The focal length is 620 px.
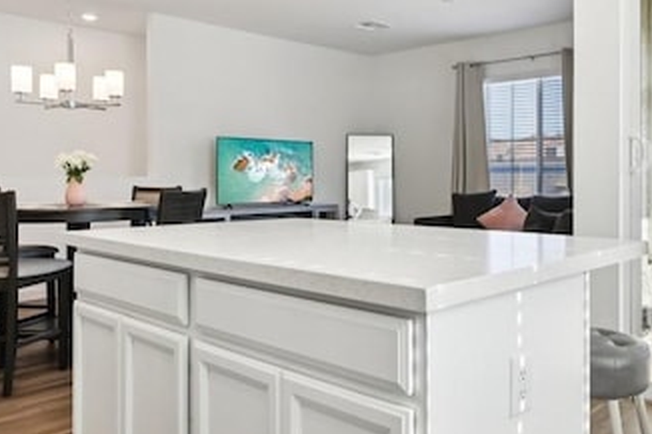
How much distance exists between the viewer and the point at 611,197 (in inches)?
103

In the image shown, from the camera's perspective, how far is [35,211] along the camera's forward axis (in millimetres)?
3620

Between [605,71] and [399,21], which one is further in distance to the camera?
[399,21]

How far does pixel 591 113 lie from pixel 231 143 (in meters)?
4.22

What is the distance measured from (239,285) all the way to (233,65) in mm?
5421

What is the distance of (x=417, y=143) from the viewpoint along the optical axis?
724 centimetres

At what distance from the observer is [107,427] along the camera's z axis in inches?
73.6

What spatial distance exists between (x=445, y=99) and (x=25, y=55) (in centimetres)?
407

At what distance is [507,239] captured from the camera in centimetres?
154

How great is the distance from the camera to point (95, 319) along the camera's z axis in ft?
6.25

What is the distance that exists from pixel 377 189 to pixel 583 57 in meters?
4.69

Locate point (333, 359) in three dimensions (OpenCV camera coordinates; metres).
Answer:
(0.02, 0.25, 1.10)

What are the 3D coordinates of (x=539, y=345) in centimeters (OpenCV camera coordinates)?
(41, 25, 114)

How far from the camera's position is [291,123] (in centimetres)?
697

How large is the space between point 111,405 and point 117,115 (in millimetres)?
5117

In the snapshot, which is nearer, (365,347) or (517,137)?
(365,347)

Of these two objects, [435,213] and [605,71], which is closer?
[605,71]

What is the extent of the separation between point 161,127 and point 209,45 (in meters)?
0.97

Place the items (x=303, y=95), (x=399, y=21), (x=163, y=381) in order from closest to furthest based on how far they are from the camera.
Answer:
(x=163, y=381)
(x=399, y=21)
(x=303, y=95)

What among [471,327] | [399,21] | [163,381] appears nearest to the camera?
[471,327]

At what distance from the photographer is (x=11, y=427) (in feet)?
9.50

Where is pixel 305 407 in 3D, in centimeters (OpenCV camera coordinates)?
(-3, 35, 118)

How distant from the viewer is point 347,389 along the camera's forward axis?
3.60 feet
